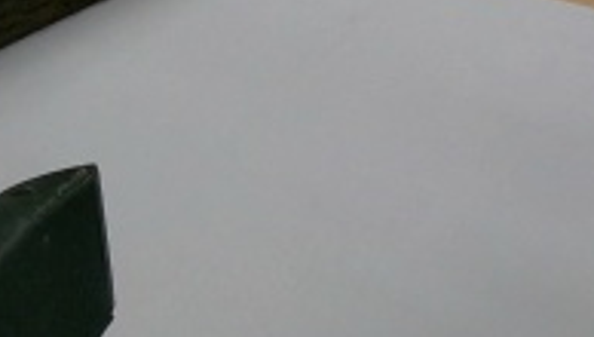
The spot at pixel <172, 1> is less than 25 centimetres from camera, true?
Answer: no
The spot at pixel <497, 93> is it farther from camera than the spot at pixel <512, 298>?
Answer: yes
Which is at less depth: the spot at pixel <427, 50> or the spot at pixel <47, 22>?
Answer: the spot at pixel <427, 50>
